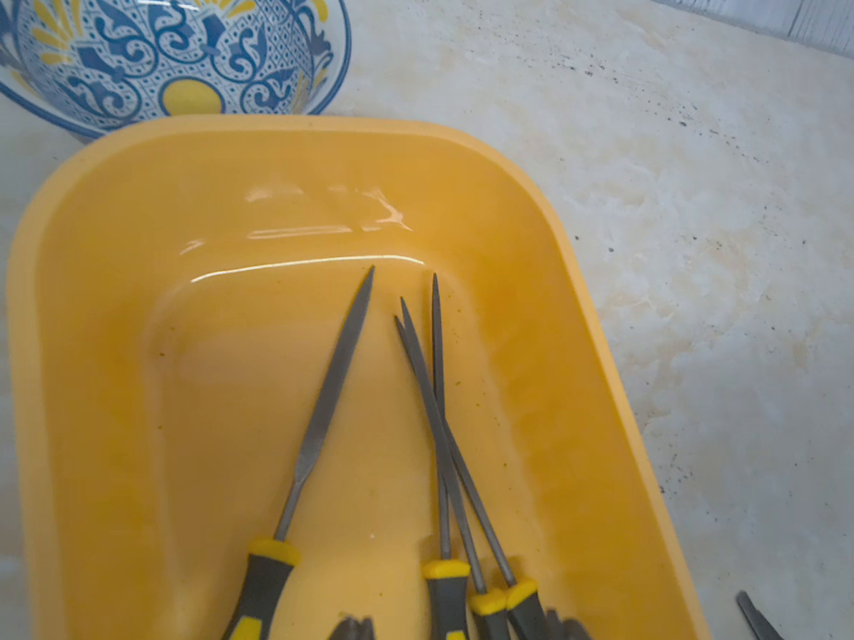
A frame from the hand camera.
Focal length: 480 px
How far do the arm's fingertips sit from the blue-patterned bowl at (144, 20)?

0.239 m.

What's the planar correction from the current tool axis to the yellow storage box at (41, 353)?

Left 0.091 m; up 0.039 m.

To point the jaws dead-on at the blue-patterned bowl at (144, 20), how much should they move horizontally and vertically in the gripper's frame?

Left 0.122 m; up 0.114 m.

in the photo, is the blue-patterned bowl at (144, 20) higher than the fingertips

Yes.

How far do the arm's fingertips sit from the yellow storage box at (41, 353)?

0.105 m.

